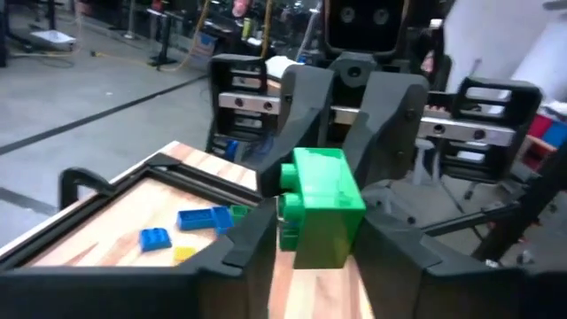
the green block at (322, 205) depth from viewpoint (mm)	91
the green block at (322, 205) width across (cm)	3
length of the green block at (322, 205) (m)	0.04
